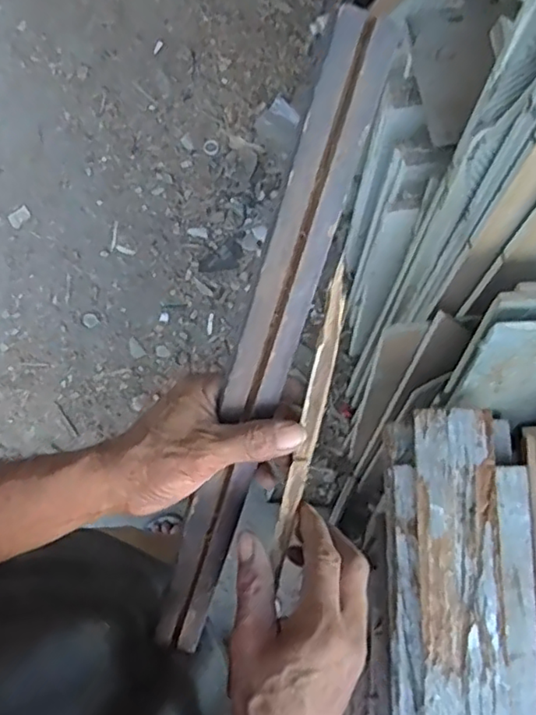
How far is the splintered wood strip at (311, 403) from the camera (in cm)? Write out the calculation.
Edge pixels: (344, 271), (275, 578)
Actual span ≈ 20.6 cm
Span in the image = √((344 − 275)² + (578 − 271)²) = 315 px
Focal length ≈ 600 px
Distance = focal length × actual span ÷ span in the image = 600 × 20.6 ÷ 315 = 39.2 cm
